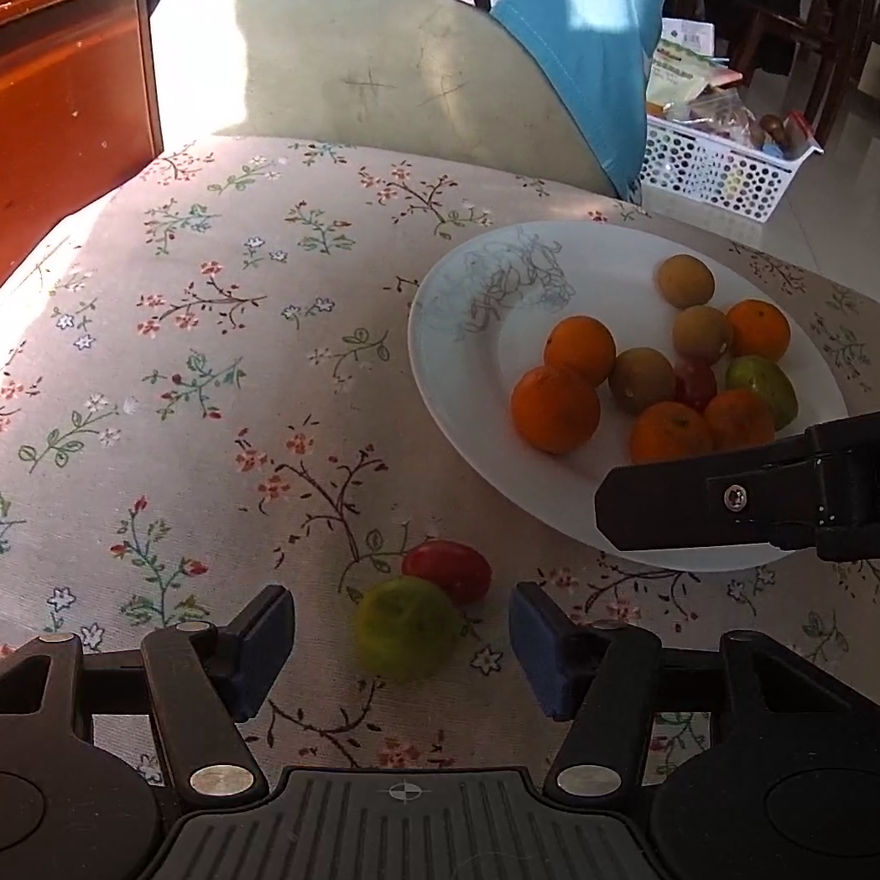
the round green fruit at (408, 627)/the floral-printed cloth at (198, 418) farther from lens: floral-printed cloth
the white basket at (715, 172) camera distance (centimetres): 104.8
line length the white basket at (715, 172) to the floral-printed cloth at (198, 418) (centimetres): 119.5
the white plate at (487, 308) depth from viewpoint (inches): 10.5
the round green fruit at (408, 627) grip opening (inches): 1.1
